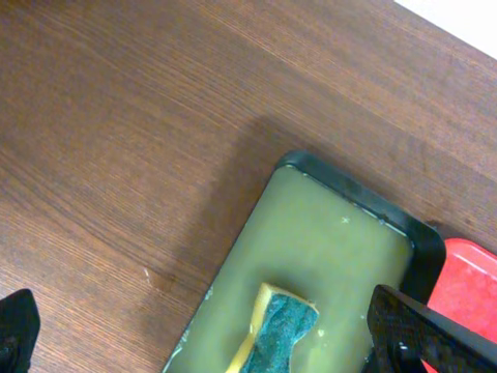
Identify whether the sponge located at (x=284, y=316) is left or right of the gripper in the image.
1. left 2. right
2
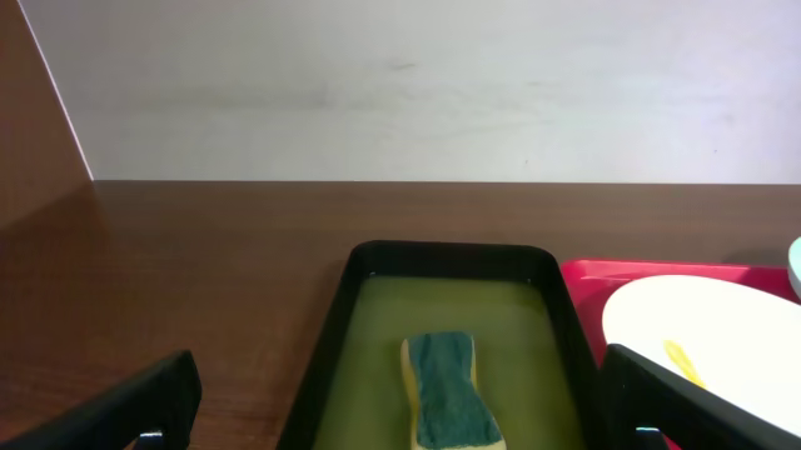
Identify whether the white plate located at (x=732, y=325) is left or right of the gripper in the image.
1. left 2. right
2
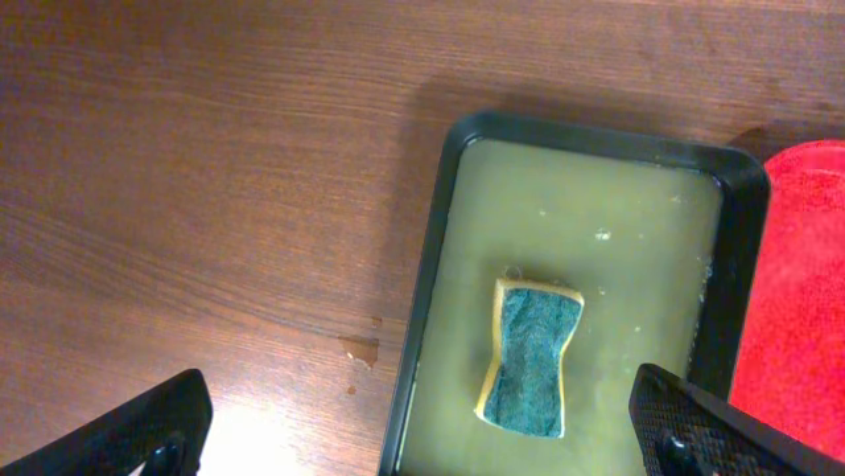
Identify whether the sponge located at (x=538, y=308) is left or right of the gripper in the image.
1. right 2. left
1
